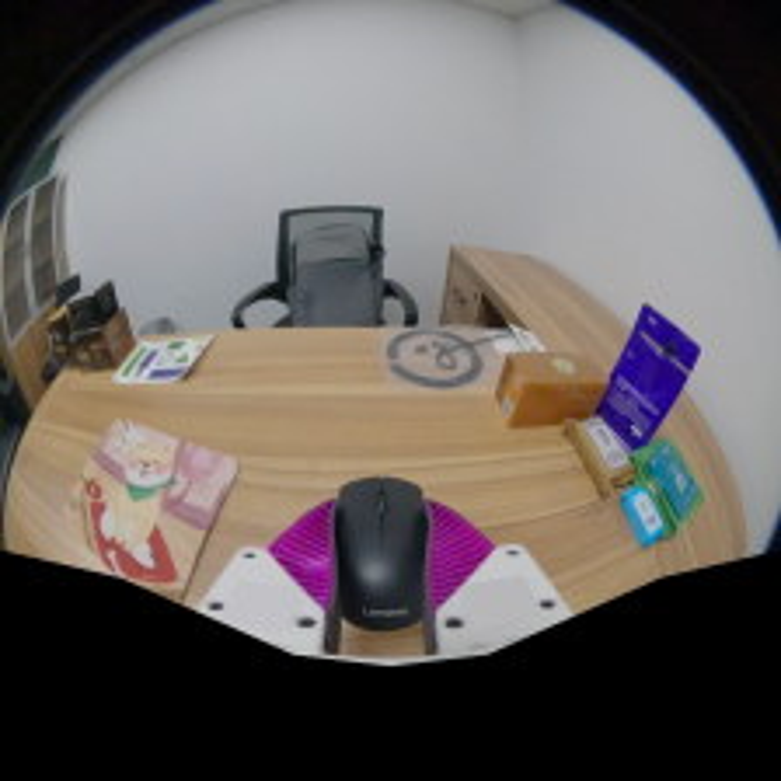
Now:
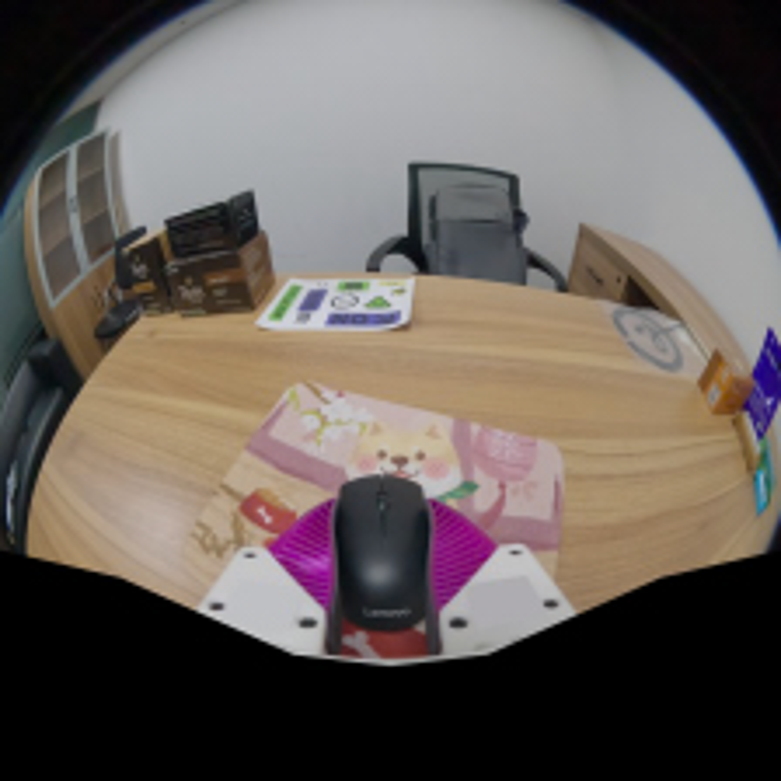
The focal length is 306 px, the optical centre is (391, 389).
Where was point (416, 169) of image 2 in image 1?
[287, 215]
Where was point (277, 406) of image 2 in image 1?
[107, 433]
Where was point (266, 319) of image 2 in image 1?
[119, 375]
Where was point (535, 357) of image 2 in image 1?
[266, 392]
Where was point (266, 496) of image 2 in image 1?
[94, 481]
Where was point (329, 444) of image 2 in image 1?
[122, 454]
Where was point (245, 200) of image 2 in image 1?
[106, 290]
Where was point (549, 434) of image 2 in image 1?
[240, 452]
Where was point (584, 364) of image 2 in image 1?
[312, 393]
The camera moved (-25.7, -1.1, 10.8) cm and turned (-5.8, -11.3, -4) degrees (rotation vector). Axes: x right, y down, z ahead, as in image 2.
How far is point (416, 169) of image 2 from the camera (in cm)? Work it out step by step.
Same point in image 1: (287, 215)
Lens distortion: too large to triangulate
Depth: about 89.9 cm
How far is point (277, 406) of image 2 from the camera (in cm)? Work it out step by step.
Same point in image 1: (107, 433)
Lens distortion: too large to triangulate
Depth: about 27.4 cm
